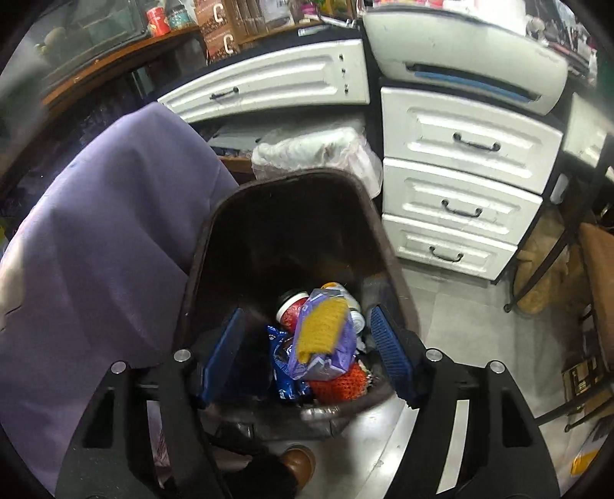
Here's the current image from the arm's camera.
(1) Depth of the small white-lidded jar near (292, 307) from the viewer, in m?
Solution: Roughly 0.428 m from the viewpoint.
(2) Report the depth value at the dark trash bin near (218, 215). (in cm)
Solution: Approximately 29.8 cm.
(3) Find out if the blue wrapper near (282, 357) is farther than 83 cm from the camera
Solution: no
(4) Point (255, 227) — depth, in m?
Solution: Around 0.365 m.
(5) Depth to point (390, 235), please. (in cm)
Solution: It's about 67.4 cm away.
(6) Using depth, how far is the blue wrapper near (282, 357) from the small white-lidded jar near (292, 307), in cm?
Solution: They're about 10.1 cm apart.
